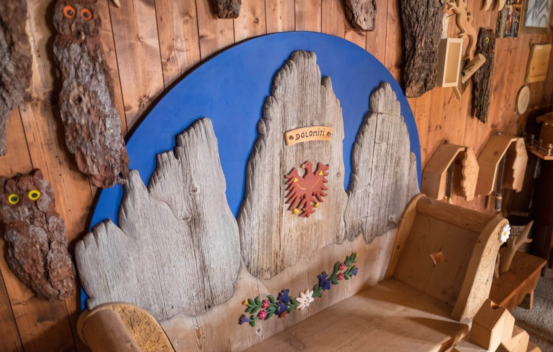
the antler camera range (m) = 2.7
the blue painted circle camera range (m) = 1.6
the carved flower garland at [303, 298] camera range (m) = 1.9
